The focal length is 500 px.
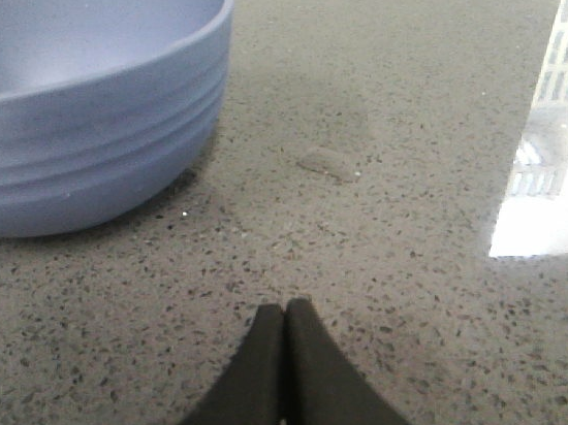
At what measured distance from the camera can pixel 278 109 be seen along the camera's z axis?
27.1 centimetres

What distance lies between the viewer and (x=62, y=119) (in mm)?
131

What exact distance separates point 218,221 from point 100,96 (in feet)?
0.256

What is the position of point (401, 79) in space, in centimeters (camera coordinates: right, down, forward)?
(6.9, -7.8, 29.5)

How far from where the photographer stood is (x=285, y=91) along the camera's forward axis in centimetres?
28.9

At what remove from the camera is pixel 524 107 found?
0.263m

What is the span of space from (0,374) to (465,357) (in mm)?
134

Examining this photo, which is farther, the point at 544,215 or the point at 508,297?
the point at 544,215

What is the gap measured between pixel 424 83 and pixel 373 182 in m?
0.107

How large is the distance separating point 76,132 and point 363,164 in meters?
0.129

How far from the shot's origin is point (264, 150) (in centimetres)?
23.9

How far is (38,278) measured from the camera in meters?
0.178

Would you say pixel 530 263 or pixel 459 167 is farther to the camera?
pixel 459 167

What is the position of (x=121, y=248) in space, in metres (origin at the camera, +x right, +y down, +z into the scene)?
(-0.060, 0.013, 0.188)

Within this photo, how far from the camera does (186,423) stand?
2.77 inches

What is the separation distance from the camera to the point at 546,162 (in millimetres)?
224

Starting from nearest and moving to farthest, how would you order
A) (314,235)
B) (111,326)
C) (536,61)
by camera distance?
1. (111,326)
2. (314,235)
3. (536,61)

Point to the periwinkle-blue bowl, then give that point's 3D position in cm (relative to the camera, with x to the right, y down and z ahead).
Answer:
(76,99), at (-5.3, -2.9, 12.9)
